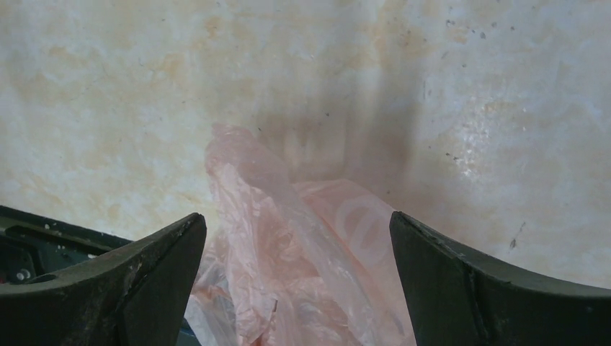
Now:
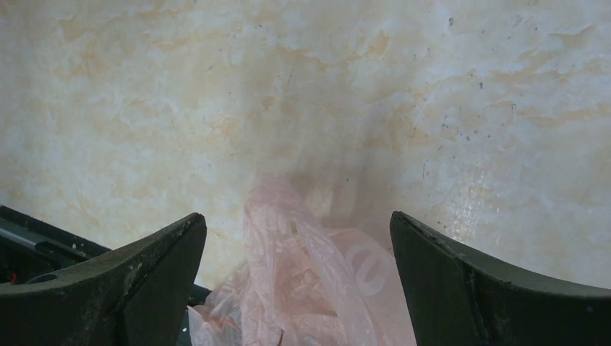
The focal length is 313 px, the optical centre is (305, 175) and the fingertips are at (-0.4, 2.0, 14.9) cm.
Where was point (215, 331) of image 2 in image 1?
[203, 303]
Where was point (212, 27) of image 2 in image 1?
out of view
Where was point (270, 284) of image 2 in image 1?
[252, 252]
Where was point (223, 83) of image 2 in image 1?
[151, 7]
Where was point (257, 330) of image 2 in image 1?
[249, 298]
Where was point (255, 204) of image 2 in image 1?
[218, 161]
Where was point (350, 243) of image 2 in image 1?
[340, 199]
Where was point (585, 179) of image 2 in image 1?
out of view
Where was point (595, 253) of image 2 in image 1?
out of view
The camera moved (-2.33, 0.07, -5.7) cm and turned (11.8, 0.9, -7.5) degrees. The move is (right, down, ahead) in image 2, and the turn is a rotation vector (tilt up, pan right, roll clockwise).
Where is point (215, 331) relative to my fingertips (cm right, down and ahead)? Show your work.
Same point in image 1: (203, 303)
Lens distortion: small
With the camera's turn undone = (203, 303) rotated by (-11.8, -0.9, 7.5) degrees = (163, 370)
Shift in x = 163 − 215 = -52 px
Pixels from centre = 163 − 305 = -142 px
Depth = (focal length × move right − pixels from centre × move ahead) / shift = (313 × (-2.33) − (-142) × (-5.7)) / (-52) = (-729.29 − 809.4) / (-52) = -1538.69 / (-52) = 29.6 cm
Right of the camera ≈ -8.7 cm
Down from the camera ≈ 15.0 cm
From the fingertips = (right, down, depth) − fingertips = (-8.7, 15.0, 29.6) − (-0.4, 2.0, 14.9) = (-8.3, 13.0, 14.7) cm
Between the fingers? no
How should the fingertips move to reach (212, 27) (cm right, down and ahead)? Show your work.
Same point in image 1: out of view, so can't triangulate
Estimated depth ≈ 30.6 cm
Right of the camera ≈ -9.2 cm
Down from the camera ≈ -14.6 cm
From the fingertips = (right, down, depth) − fingertips = (-9.2, -14.6, 30.6) − (-0.4, 2.0, 14.9) = (-8.8, -16.6, 15.7) cm
Between the fingers? no
